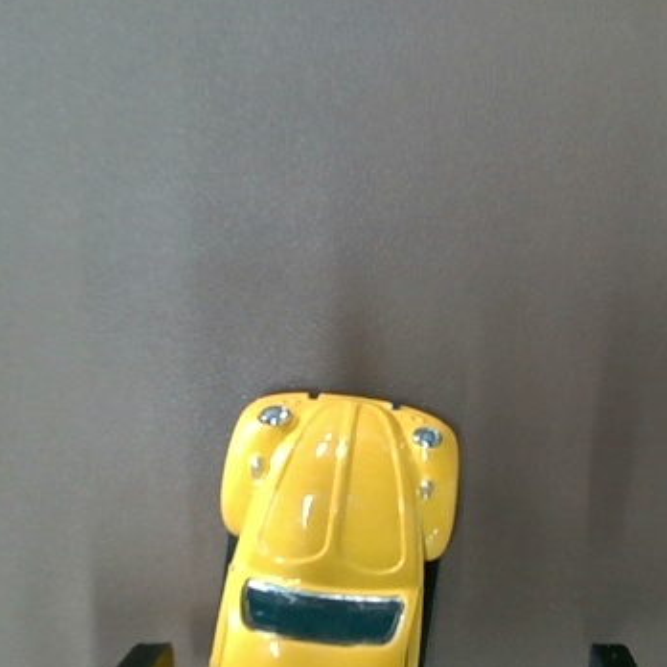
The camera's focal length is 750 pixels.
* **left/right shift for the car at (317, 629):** Left by 0.4 in
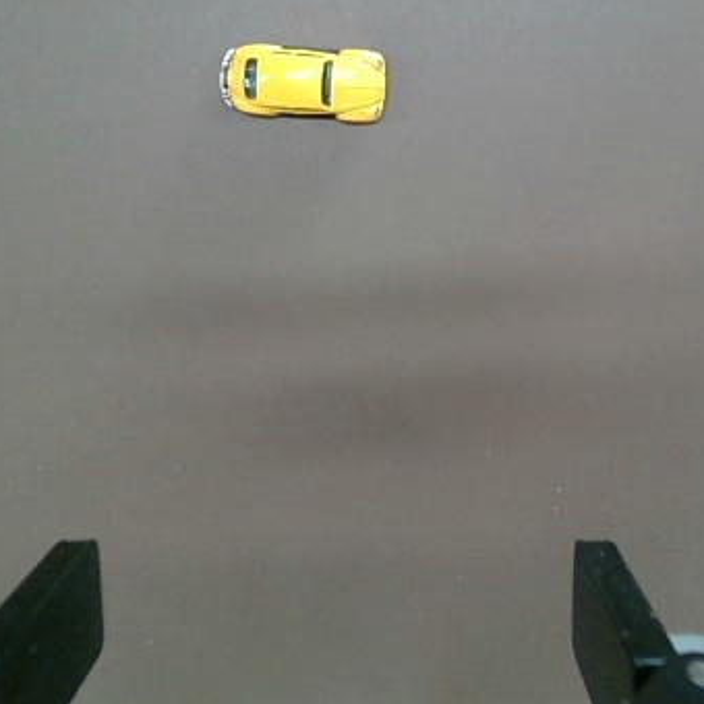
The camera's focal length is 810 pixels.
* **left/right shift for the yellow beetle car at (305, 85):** Left by 1.8 in
